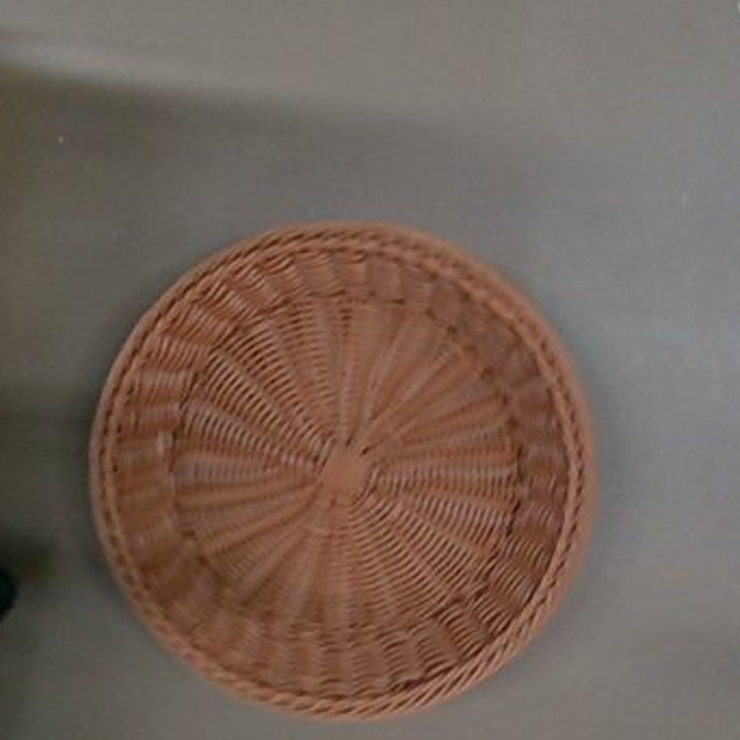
the round reddish-brown wicker basket how wide
[inches]
11.4 inches.

